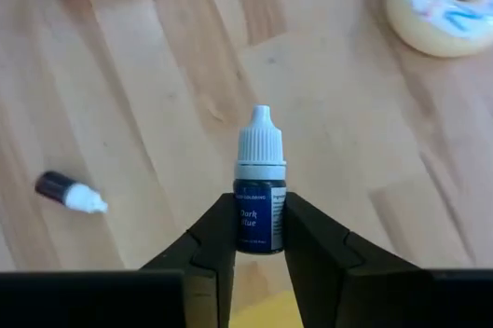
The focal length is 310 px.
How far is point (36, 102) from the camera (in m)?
0.228
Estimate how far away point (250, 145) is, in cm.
9.9
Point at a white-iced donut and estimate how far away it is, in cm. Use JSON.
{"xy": [449, 26], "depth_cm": 18.0}
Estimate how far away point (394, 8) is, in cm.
19.5
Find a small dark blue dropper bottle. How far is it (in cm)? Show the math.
Position in the image: (259, 184)
Endpoints: (259, 105), (259, 253)
Size in the image = 253 − 105 = 148 px
True size ≈ 4.8 cm
Depth = focal length × true size / size in the image = 310 × 4.8 / 148 = 10.1 cm
